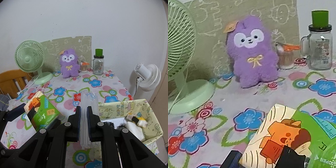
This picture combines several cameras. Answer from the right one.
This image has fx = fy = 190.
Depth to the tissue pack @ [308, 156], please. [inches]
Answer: About 3.8 in.
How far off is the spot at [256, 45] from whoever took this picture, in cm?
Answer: About 54.8 cm.
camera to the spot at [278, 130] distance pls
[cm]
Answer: About 11.4 cm.
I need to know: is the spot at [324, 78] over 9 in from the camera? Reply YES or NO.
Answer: YES.
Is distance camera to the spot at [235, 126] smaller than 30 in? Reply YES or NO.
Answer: YES.
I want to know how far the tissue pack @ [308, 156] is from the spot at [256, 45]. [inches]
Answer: About 18.8 in.
